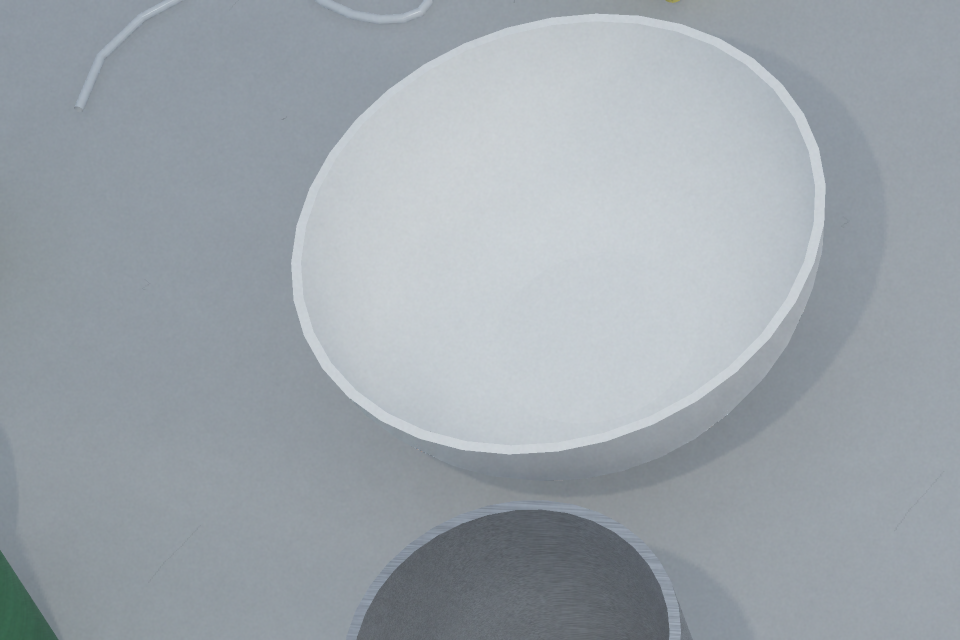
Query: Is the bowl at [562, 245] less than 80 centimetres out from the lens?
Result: no
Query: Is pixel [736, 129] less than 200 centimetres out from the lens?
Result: yes
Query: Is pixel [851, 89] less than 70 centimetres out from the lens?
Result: no
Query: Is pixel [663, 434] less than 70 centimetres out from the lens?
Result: no
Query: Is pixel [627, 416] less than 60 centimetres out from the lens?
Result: no
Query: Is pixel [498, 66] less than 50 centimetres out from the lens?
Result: no
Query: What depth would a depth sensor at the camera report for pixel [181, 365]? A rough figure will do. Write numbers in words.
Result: one hundred eleven centimetres
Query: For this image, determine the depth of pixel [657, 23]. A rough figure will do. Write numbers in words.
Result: one hundred seven centimetres
